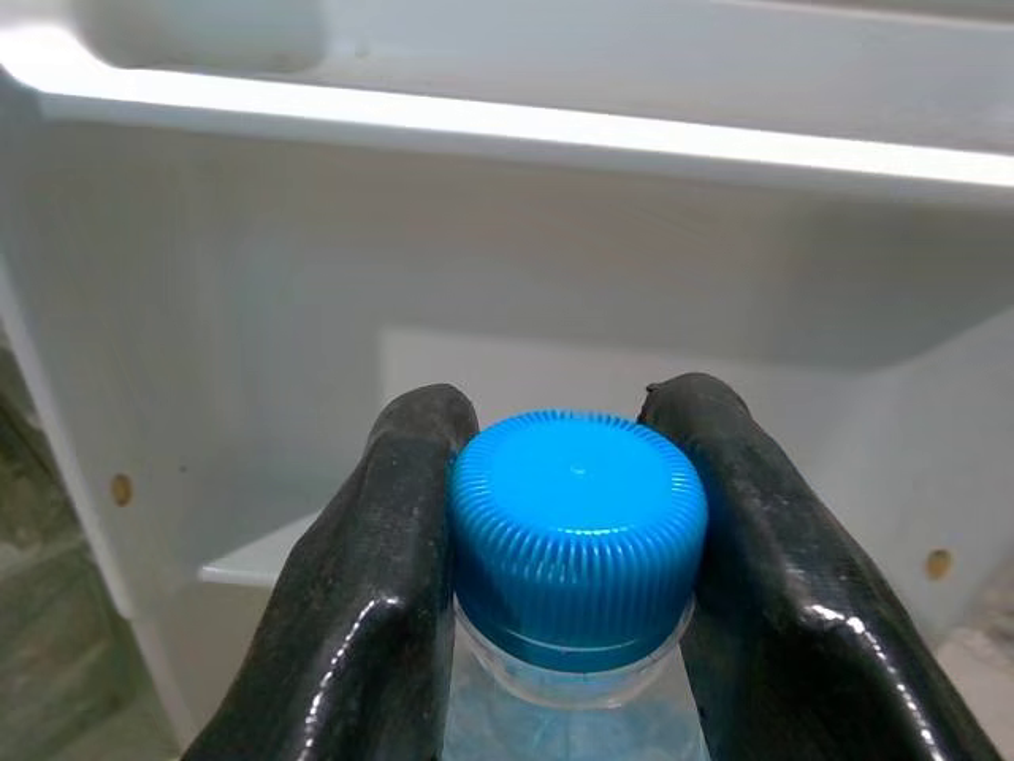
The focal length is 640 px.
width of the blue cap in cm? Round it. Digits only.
3
